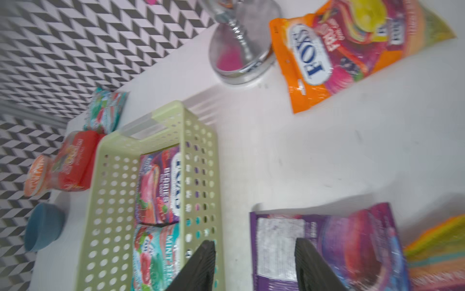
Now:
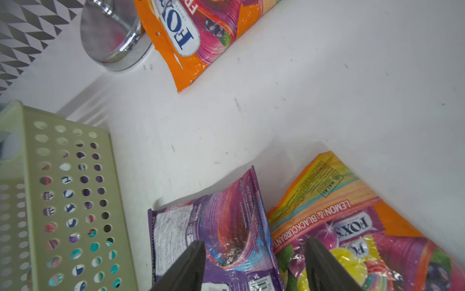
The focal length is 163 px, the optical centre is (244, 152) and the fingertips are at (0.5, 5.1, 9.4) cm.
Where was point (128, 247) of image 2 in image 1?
[221, 240]
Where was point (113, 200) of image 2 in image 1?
[215, 194]
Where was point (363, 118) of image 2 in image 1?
out of view
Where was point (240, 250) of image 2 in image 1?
[372, 282]
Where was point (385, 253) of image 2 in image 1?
out of view
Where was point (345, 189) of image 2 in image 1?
out of view
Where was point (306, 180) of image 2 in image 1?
[446, 231]
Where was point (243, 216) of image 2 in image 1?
[374, 249]
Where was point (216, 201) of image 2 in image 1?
[340, 225]
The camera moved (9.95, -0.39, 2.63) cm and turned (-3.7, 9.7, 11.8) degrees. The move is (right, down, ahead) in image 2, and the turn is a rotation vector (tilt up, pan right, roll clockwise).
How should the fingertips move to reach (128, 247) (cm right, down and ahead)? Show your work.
Match in image 1: (221, 240)
Lens distortion: small
Without the rotation = (221, 240) rotated by (3.7, -9.7, -11.8) degrees = (211, 235)
Parallax in x = 211 - 128 = 83 px
Pixels from centre = 211 - 244 = -33 px
Depth = (focal length × move right - pixels from centre × move ahead) / parallax = (163 × 9.95 - (-33) × 2.63) / 83 = (1621.85 - (-86.79)) / 83 = 1708.64 / 83 = 20.6 cm
Right of the camera ≈ -14.8 cm
Down from the camera ≈ 11.3 cm
Offset = (right, down, depth) - fingertips = (-14.8, 11.3, 20.6) - (0.5, 5.1, 9.4) = (-15.3, 6.2, 11.2) cm
Between the fingers? no
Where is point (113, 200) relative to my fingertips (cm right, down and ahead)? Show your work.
Match in image 1: (215, 194)
Lens distortion: small
Without the rotation = (215, 194) rotated by (3.7, -9.7, -11.8) degrees = (195, 192)
Parallax in x = 195 - 113 = 82 px
Pixels from centre = 195 - 244 = -49 px
Depth = (focal length × move right - pixels from centre × move ahead) / parallax = (163 × 9.95 - (-49) × 2.63) / 82 = (1621.85 - (-128.87)) / 82 = 1750.72 / 82 = 21.4 cm
Right of the camera ≈ -17.4 cm
Down from the camera ≈ 6.0 cm
Offset = (right, down, depth) - fingertips = (-17.4, 6.0, 21.4) - (0.5, 5.1, 9.4) = (-17.9, 0.9, 12.0) cm
Between the fingers? no
